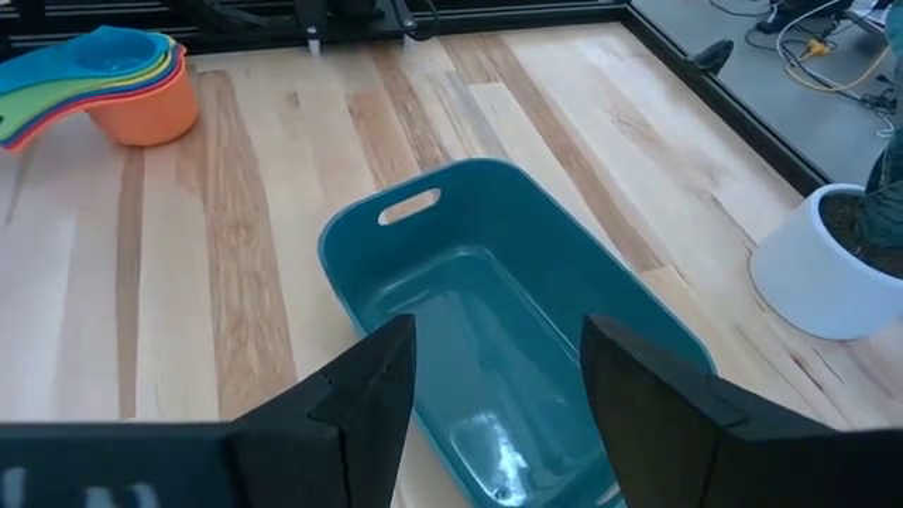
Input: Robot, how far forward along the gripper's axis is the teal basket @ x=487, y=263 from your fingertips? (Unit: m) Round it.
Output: 0.23 m.
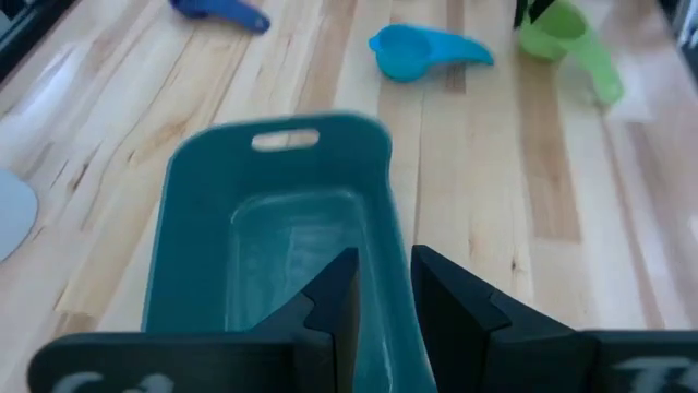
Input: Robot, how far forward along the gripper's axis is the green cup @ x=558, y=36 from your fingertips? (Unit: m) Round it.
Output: 0.31 m.
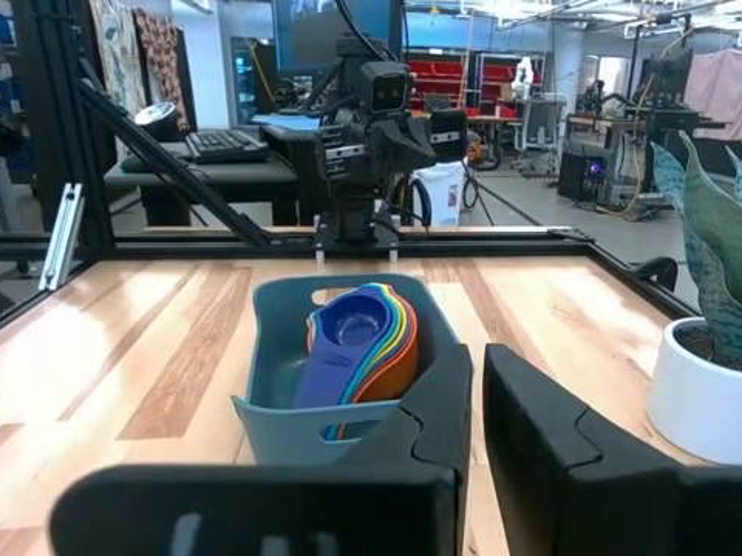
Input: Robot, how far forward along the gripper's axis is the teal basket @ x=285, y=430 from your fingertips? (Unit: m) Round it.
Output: 0.12 m.
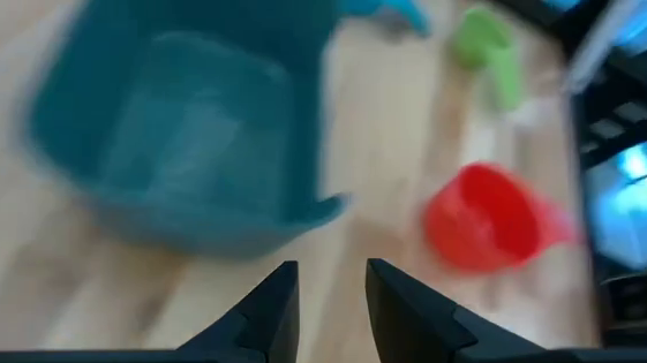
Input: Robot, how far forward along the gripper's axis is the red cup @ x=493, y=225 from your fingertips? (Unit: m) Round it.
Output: 0.19 m.
